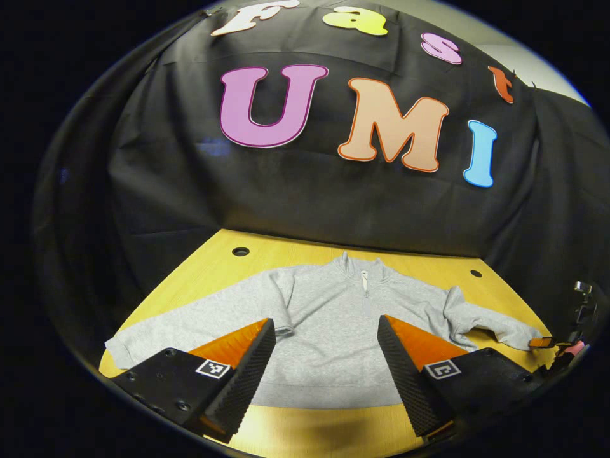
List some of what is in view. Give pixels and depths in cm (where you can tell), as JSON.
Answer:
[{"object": "pale wall", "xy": [532, 69]}, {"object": "black cloth wall", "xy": [317, 203], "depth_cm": 58.2}]

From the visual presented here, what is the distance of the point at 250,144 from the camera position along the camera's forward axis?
515mm

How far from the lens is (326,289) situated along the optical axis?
17.20 inches

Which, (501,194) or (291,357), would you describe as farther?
(501,194)

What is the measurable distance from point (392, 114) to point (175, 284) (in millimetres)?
726

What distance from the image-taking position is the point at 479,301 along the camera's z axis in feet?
1.192

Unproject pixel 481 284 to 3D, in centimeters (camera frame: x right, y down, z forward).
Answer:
(54.2, 19.7, 43.2)

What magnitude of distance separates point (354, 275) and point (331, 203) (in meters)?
0.240

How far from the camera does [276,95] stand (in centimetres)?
44.0

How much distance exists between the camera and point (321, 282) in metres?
0.459

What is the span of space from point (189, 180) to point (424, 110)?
2.464 feet

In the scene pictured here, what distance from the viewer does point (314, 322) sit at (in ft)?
1.132

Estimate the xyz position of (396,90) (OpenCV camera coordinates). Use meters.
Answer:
(0.236, -0.442, 0.395)

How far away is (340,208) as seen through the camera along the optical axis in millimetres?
581

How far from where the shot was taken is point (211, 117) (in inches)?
18.83

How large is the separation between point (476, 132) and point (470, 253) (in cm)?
51.0

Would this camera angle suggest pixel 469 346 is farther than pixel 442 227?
No

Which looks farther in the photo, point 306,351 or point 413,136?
point 413,136
